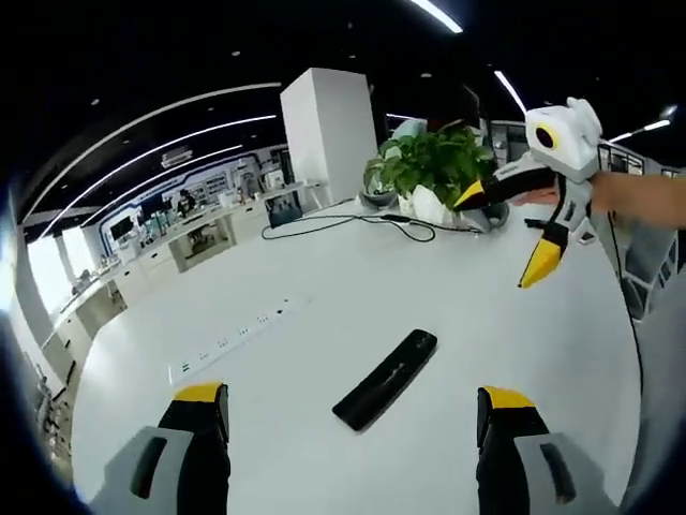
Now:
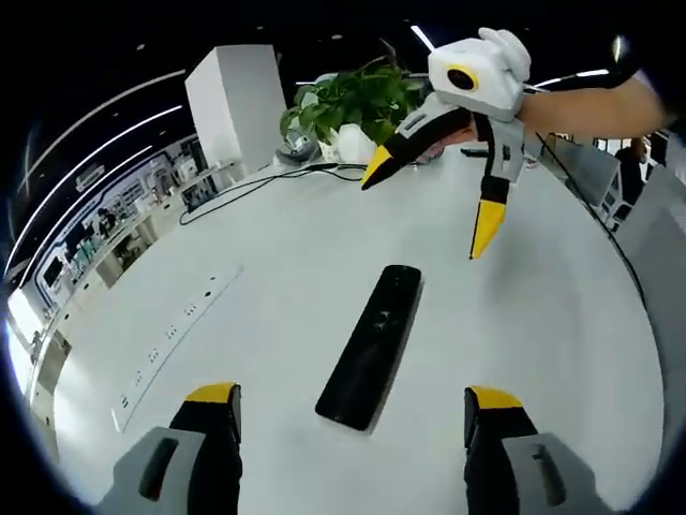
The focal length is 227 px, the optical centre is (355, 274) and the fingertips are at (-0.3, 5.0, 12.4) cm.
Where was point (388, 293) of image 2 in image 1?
[408, 350]
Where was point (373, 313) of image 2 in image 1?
[392, 361]
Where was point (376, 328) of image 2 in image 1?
[391, 372]
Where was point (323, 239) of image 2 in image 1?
[379, 291]
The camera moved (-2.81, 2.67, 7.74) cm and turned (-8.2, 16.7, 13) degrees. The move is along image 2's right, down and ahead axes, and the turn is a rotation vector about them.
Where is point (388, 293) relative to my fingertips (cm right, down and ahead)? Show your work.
Match in image 1: (408, 350)
Lens distortion: too large to triangulate
Depth ≈ 20.3 cm
Right of the camera = (x − centre x) × depth / focal length = (388 − 355) × 20.3 / 227 = 3.0 cm
Down from the camera = (y − centre y) × depth / focal length = (293 − 274) × 20.3 / 227 = 1.7 cm
From the fingertips = (right, down, depth) − fingertips = (3.0, 1.7, 20.3) − (-0.3, 5.0, 12.4) = (3.3, -3.3, 7.9) cm
Between the fingers? no
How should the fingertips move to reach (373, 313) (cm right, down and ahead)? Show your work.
Match in image 1: (392, 361)
Lens distortion: too large to triangulate
Depth ≈ 18.8 cm
Right of the camera = (x − centre x) × depth / focal length = (373 − 355) × 18.8 / 227 = 1.5 cm
Down from the camera = (y − centre y) × depth / focal length = (313 − 274) × 18.8 / 227 = 3.2 cm
From the fingertips = (right, down, depth) − fingertips = (1.5, 3.2, 18.8) − (-0.3, 5.0, 12.4) = (1.8, -1.8, 6.4) cm
Between the fingers? no
